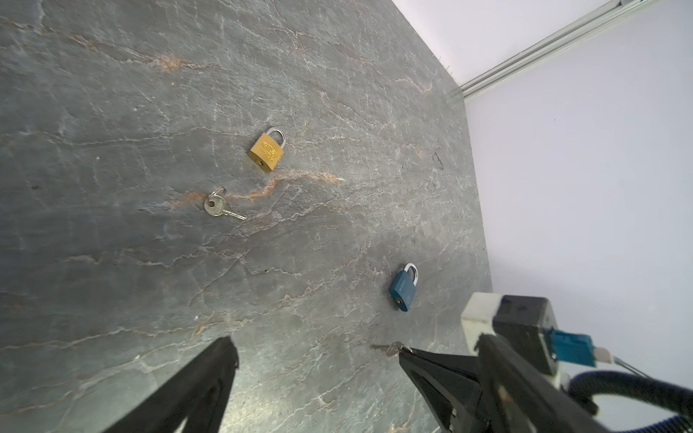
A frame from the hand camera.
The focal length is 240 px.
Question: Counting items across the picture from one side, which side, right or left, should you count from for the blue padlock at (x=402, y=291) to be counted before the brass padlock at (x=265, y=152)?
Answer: Right

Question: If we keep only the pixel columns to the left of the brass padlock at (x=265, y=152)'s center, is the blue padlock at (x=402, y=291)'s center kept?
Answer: No

